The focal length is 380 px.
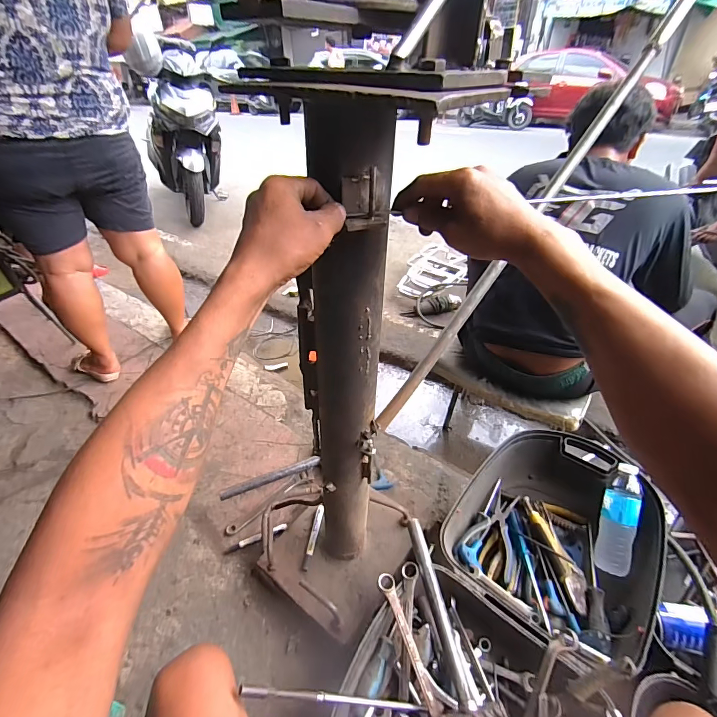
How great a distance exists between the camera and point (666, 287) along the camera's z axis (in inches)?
39.43

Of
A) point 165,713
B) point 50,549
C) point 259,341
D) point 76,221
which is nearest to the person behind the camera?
point 50,549

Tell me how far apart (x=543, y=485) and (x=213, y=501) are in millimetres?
839

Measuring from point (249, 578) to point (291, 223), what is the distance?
2.727 ft

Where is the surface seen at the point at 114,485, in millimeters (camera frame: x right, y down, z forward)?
(-142, 74, 221)

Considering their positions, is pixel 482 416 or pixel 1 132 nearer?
pixel 1 132

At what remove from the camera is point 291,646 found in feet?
2.415

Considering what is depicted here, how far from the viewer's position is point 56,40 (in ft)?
3.101

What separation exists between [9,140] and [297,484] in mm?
1204

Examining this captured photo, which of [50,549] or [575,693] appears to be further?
[575,693]

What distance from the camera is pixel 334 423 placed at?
0.568 m

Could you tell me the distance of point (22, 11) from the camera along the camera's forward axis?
88.2 cm

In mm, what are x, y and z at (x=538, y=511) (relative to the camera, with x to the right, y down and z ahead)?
(407, 344, 857)

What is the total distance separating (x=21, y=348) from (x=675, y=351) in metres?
2.176

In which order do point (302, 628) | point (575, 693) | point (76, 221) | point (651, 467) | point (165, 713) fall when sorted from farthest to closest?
1. point (76, 221)
2. point (302, 628)
3. point (575, 693)
4. point (165, 713)
5. point (651, 467)

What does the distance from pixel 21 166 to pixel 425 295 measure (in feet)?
5.255

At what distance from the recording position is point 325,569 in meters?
0.802

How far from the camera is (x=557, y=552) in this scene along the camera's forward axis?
794 millimetres

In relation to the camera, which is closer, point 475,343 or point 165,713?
point 165,713

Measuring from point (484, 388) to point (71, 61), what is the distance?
1423 millimetres

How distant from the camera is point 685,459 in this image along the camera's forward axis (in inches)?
8.84

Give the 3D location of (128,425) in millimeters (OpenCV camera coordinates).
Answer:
(-142, 41, 235)

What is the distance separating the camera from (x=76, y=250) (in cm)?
124.3
